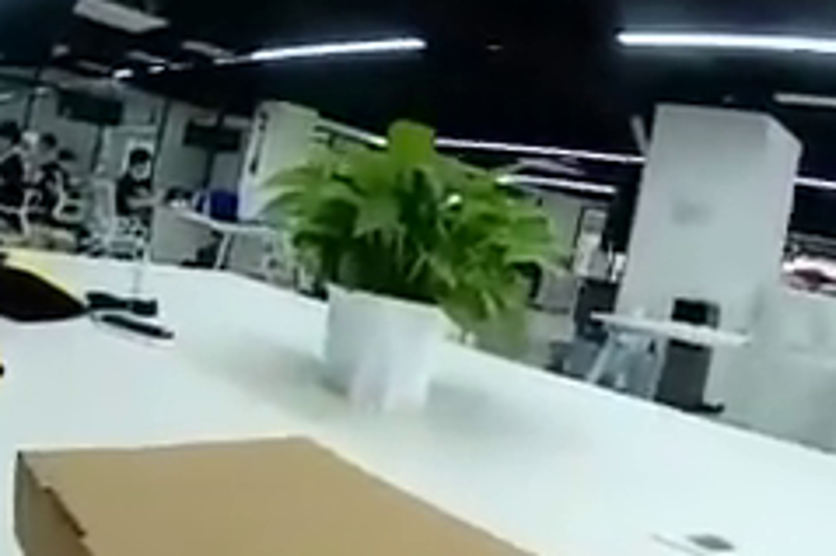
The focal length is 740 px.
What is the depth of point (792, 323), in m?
1.206
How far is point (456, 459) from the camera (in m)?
0.687
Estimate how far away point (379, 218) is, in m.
0.787
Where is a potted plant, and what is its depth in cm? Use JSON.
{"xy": [414, 243], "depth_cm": 80.3}
